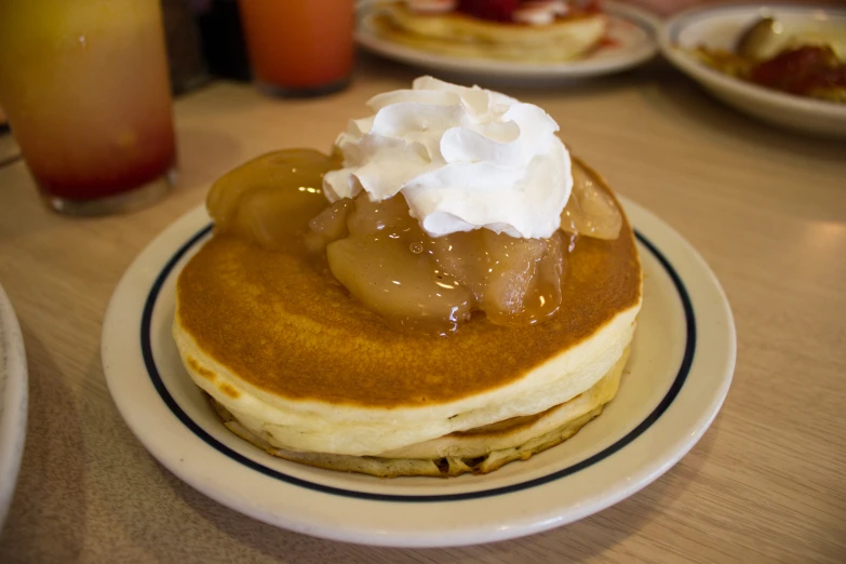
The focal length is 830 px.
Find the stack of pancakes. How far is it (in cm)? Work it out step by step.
Pixel: (391, 374)
Edges: (180, 351), (621, 371)
Span in pixels = sqrt((621 - 180)^2 + (371 - 351)^2) = 441 px
Actual span ≈ 14.3 cm
Depth = focal length * actual span / span in pixels = 830 * 14.3 / 441 = 26.9 cm
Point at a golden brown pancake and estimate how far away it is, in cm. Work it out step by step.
Pixel: (359, 347)
Edges: (184, 327), (638, 301)
Span in pixels = sqrt((638 - 184)^2 + (327 - 301)^2) = 455 px
Actual span ≈ 15.1 cm
Depth = focal length * actual span / span in pixels = 830 * 15.1 / 455 = 27.5 cm
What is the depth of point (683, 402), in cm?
26.8
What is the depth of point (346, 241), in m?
0.288
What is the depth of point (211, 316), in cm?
28.5
